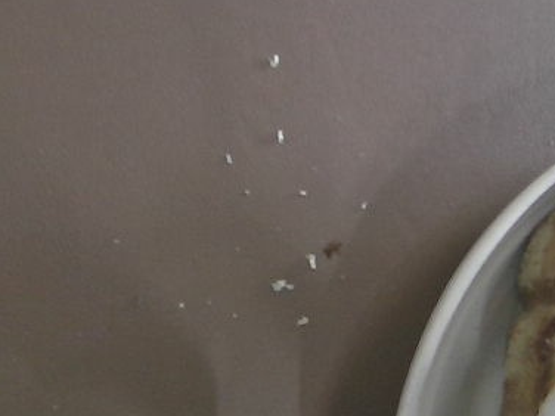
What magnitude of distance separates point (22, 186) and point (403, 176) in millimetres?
91

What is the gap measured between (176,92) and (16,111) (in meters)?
0.04

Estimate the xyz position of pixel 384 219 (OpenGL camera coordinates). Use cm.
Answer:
(2.8, -0.3, -17.7)

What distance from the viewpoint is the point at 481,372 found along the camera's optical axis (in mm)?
178

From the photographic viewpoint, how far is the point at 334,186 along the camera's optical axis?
0.17 metres

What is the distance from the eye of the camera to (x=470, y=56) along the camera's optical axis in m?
0.18

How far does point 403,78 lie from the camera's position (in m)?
0.17

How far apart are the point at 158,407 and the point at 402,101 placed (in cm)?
9.6

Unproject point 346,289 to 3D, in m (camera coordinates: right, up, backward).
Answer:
(0.018, -0.021, -0.176)

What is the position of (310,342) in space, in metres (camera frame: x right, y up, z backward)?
(0.008, -0.034, -0.175)

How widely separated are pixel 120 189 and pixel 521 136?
106 mm

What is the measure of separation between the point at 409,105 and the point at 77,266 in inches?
3.55

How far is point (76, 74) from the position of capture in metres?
0.16

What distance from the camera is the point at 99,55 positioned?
0.16 metres

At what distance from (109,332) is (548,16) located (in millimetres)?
141

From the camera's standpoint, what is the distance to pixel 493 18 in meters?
0.18

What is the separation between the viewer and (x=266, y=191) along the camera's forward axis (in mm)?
170

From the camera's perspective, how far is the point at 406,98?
17.5cm
